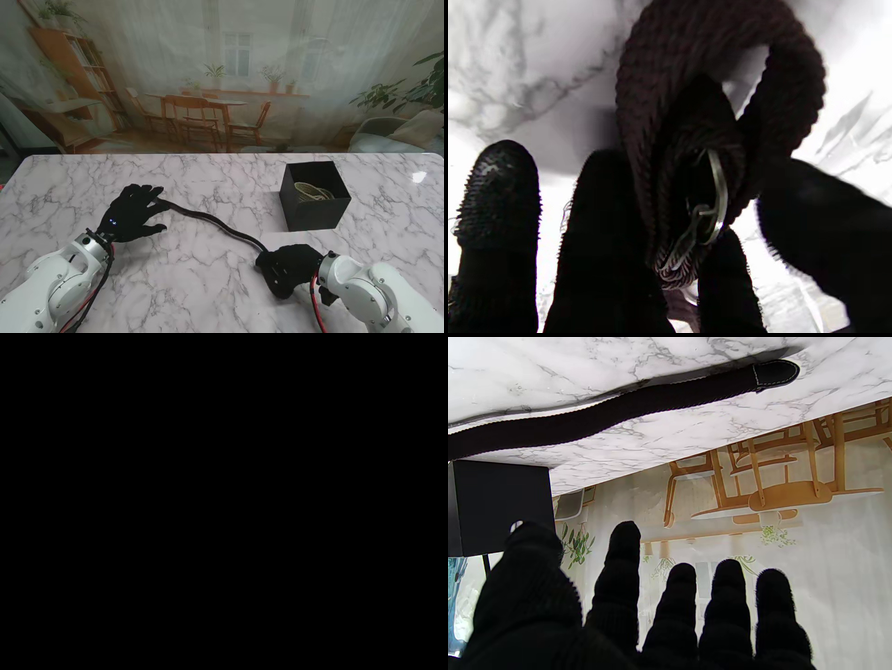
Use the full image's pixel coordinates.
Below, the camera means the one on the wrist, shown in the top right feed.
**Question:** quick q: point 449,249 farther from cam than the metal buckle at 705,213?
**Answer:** Yes.

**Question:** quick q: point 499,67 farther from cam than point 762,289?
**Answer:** No.

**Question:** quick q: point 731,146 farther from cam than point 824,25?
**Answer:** No.

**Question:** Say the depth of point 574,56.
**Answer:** 4.1 in.

